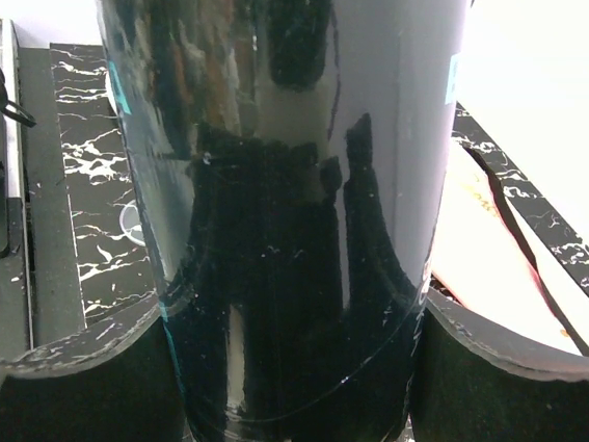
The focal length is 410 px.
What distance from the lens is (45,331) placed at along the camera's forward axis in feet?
1.140

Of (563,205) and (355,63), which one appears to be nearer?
(355,63)

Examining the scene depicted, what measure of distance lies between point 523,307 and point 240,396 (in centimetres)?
49.7

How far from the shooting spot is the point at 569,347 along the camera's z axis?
1.514 ft

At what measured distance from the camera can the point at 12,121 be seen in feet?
1.539

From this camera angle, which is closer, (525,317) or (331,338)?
(331,338)

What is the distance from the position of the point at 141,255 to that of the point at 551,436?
40.1 cm

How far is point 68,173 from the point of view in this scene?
17.66 inches

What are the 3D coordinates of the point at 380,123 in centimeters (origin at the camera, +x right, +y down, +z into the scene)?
(1.5, -1.7, 7.0)

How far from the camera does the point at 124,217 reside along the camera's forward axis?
432mm

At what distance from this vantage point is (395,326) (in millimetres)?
87

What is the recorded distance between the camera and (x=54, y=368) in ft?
0.211

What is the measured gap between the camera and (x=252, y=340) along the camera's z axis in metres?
0.081

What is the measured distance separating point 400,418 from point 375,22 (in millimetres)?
94

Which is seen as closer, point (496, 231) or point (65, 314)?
point (65, 314)

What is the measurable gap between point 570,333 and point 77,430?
22.16 inches

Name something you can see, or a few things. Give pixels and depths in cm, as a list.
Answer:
- tube [290, 234]: 7.2 cm

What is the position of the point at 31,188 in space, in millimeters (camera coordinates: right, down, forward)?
(-280, -34, 437)
